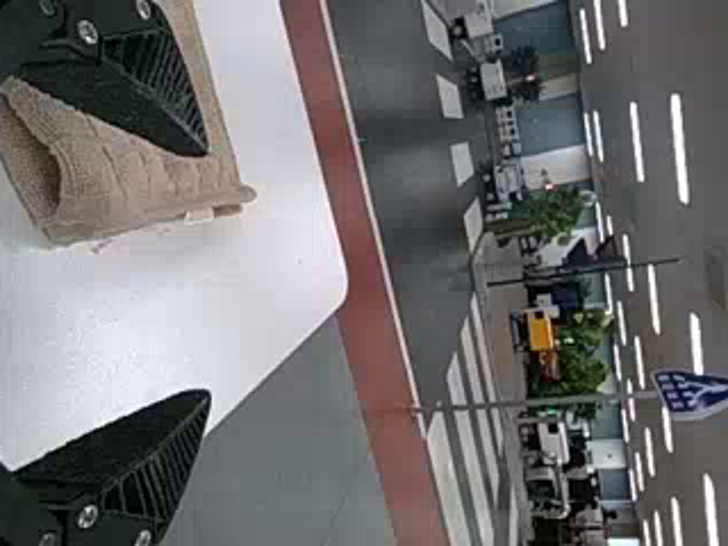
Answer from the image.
Find the distance between the spot at 344,344 and the camera.
[A] 1.35 meters
[B] 2.79 meters
[C] 5.77 meters
B

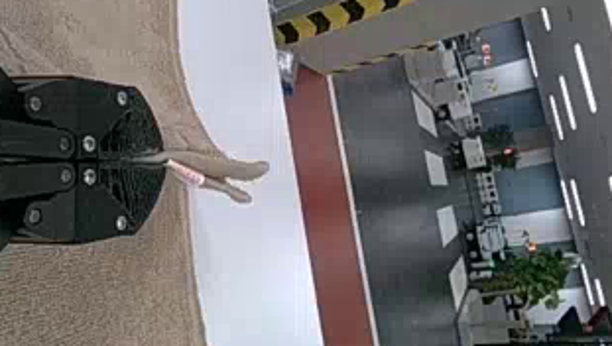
Find the distance between the spot at 357,205 and the camera.
[A] 14.99 meters
[B] 7.14 meters
[C] 3.40 meters
[D] 31.49 meters
C

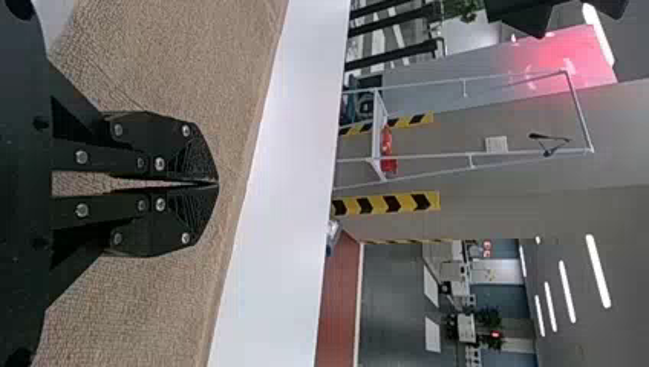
Find the distance between the spot at 265,237 and the camera.
[A] 0.34 meters
[B] 0.67 meters
[C] 0.17 meters
A

